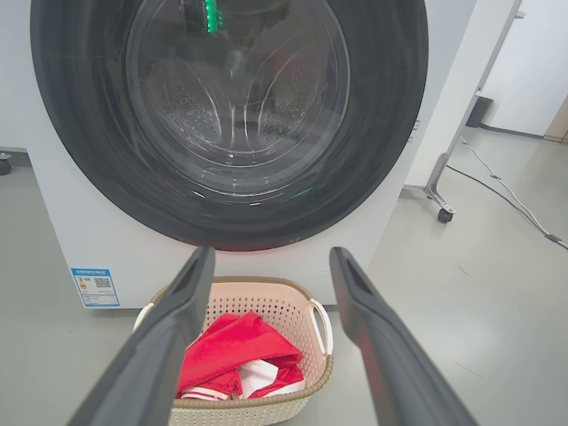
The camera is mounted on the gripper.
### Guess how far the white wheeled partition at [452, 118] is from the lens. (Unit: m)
The depth at the white wheeled partition at [452, 118] is 1.032 m.

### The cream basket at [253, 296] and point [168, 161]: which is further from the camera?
When the cream basket at [253, 296] and point [168, 161] are compared by camera distance, the farther is the cream basket at [253, 296].

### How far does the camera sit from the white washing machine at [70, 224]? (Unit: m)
From where the picture was taken, the white washing machine at [70, 224] is about 0.443 m away.

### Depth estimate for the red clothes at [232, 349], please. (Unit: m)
The red clothes at [232, 349] lie at roughly 0.463 m from the camera.

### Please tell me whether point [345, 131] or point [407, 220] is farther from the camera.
Given point [345, 131] and point [407, 220], the farther one from the lens is point [407, 220].

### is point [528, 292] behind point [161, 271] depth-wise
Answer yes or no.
yes

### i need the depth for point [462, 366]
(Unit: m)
Point [462, 366] lies at roughly 0.597 m from the camera.

